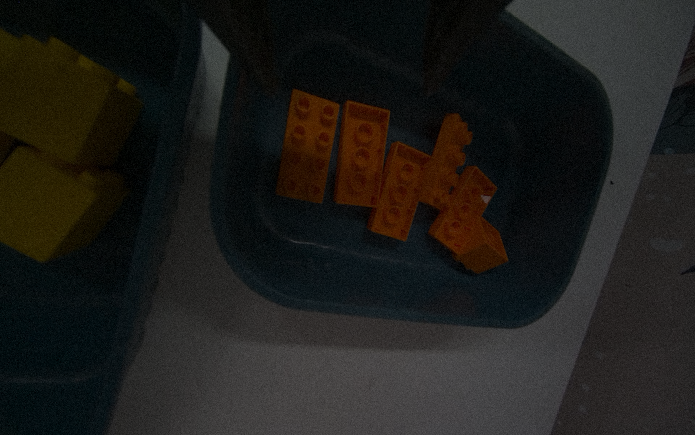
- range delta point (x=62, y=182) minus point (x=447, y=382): -14 cm.
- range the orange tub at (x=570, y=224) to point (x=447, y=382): 18 cm.
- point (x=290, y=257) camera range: 16 cm.
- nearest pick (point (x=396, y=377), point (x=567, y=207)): Point (x=567, y=207).
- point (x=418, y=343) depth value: 23 cm.
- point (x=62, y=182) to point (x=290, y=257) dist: 11 cm.
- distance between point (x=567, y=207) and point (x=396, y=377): 20 cm.
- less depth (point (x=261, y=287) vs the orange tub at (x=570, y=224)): Point (x=261, y=287).
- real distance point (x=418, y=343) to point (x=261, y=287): 18 cm.
